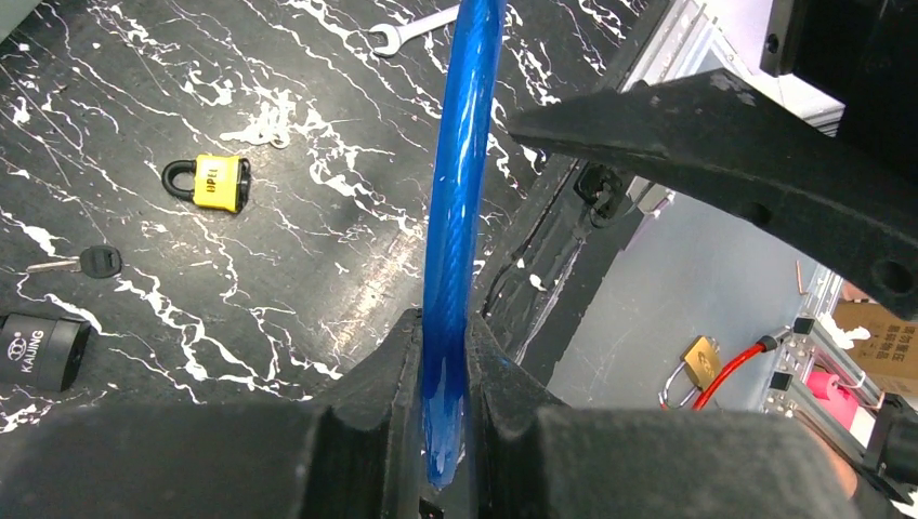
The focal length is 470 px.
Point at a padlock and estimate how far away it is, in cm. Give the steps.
Location: (221, 173)
Endpoints: (201, 207), (210, 155)
Apparent size = sqrt((210 - 201)^2 + (207 - 155)^2) = 53 px
Real size: about 4.5 cm
Distance from the camera = focal length * real size / apparent size = 470 * 4.5 / 53 = 39.9 cm
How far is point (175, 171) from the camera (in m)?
0.411
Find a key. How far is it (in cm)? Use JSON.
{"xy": [96, 262], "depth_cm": 38.7}
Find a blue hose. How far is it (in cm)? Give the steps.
Location: (463, 124)
Endpoints: (428, 239), (474, 244)
Apparent size = sqrt((474 - 428)^2 + (244 - 239)^2) = 46 px
Real size: about 1.2 cm
Distance from the camera = focal length * real size / apparent size = 470 * 1.2 / 46 = 12.3 cm
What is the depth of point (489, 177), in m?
0.551
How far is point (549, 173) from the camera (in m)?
0.587
